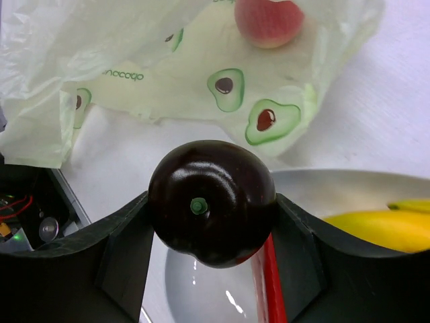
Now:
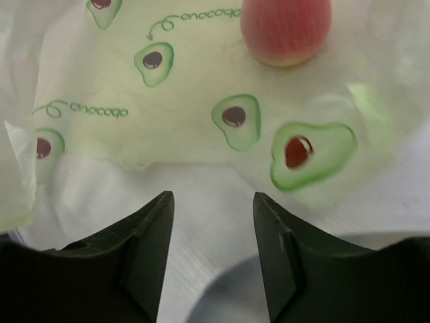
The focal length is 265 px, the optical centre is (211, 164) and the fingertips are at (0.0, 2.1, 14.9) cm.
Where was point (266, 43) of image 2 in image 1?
[250, 29]
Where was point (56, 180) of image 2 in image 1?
[86, 126]
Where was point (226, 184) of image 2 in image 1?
[214, 136]
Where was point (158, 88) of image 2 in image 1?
[168, 58]
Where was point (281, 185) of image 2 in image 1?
[251, 141]
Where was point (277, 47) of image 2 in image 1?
[258, 33]
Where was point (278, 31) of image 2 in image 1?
[259, 21]
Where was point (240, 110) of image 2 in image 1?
[230, 80]
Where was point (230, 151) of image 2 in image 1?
[219, 111]
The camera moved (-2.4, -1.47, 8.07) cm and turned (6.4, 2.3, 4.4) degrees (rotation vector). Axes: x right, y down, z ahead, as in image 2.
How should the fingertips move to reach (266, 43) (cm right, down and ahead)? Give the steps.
Match in image 1: (250, 29)
Lens distortion: small
Corrected for the turn = (250, 29) rotated by (-6.4, -2.3, -4.4) degrees = (229, 63)
Parallax in x = 229 - 266 = -37 px
Pixels from centre = 229 - 211 = 18 px
Depth = (focal length · move right - pixels from centre · move ahead) / parallax = (265 · (-2.4) - 18 · 8.07) / (-37) = (-636 - 145.26) / (-37) = -781.26 / (-37) = 21.1 cm
Right of the camera ≈ 4.4 cm
Down from the camera ≈ -9.8 cm
Offset = (right, down, depth) - fingertips = (4.4, -9.8, 21.1) - (0.0, 2.1, 14.9) = (4.4, -11.9, 6.2) cm
Between the fingers? no
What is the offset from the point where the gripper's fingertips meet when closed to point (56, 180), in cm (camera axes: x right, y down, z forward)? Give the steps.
Match in image 1: (86, 126)
Lens distortion: small, but the parallax is too slight for a reliable depth
Depth by eye ≈ 27.4 cm
Right of the camera ≈ -16.3 cm
Down from the camera ≈ 1.6 cm
Offset = (right, down, depth) - fingertips = (-16.3, 1.6, 27.4) - (0.0, 2.1, 14.9) = (-16.3, -0.5, 12.5) cm
Between the fingers? no
